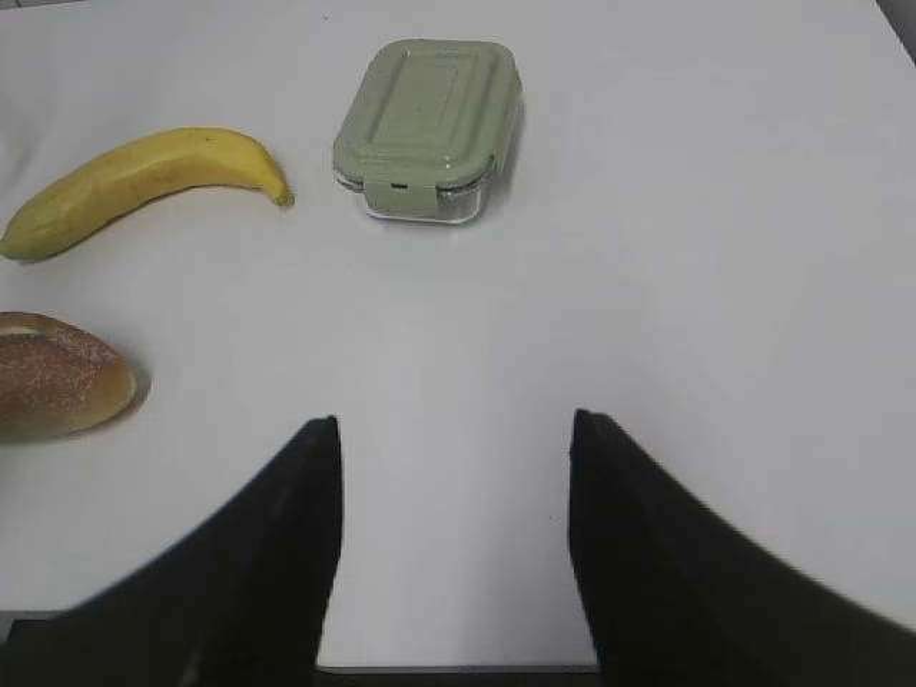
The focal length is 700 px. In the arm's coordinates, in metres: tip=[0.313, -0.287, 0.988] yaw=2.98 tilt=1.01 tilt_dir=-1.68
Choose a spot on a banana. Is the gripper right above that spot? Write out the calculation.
Banana: at (145, 178)
Going straight down, the gripper lands at: (489, 660)
Offset right in the image ≈ -0.224 m
Offset up in the image ≈ 0.307 m
Image right, in the arm's axes = (cos(yaw), sin(yaw)) = (cos(2.98), sin(2.98)) = (-0.987, 0.161)
Image up, in the arm's axes = (-sin(yaw), cos(yaw)) = (-0.161, -0.987)
Move = offset right × image right + offset up × image up = -0.224 × (-0.987, 0.161) + 0.307 × (-0.161, -0.987) = (0.172, -0.339) m
Target = tip + move = (0.313, -0.287) + (0.172, -0.339) = (0.485, -0.626) m
Distance to move = √(0.172² + (-0.339)²) = 0.380 m
Lined up (within 0.02 m)? 0.380 ≥ 0.02, so no
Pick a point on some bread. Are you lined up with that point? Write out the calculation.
Bread: at (57, 375)
Going straight down, the gripper lands at: (489, 660)
Offset right in the image ≈ -0.215 m
Offset up in the image ≈ 0.134 m
Image right, in the arm's axes = (cos(yaw), sin(yaw)) = (cos(2.98), sin(2.98)) = (-0.987, 0.161)
Image up, in the arm's axes = (-sin(yaw), cos(yaw)) = (-0.161, -0.987)
Move = offset right × image right + offset up × image up = -0.215 × (-0.987, 0.161) + 0.134 × (-0.161, -0.987) = (0.191, -0.167) m
Target = tip + move = (0.313, -0.287) + (0.191, -0.167) = (0.504, -0.454) m
Distance to move = √(0.191² + (-0.167)²) = 0.254 m
Lined up (within 0.02 m)? 0.254 ≥ 0.02, so no
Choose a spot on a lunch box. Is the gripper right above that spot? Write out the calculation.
Lunch box: at (427, 129)
Going straight down, the gripper lands at: (489, 660)
Offset right in the image ≈ -0.026 m
Offset up in the image ≈ 0.294 m
Image right, in the arm's axes = (cos(yaw), sin(yaw)) = (cos(2.98), sin(2.98)) = (-0.987, 0.161)
Image up, in the arm's axes = (-sin(yaw), cos(yaw)) = (-0.161, -0.987)
Move = offset right × image right + offset up × image up = -0.026 × (-0.987, 0.161) + 0.294 × (-0.161, -0.987) = (-0.022, -0.294) m
Target = tip + move = (0.313, -0.287) + (-0.022, -0.294) = (0.291, -0.581) m
Distance to move = √((-0.022)² + (-0.294)²) = 0.295 m
Lined up (within 0.02 m)? 0.295 ≥ 0.02, so no
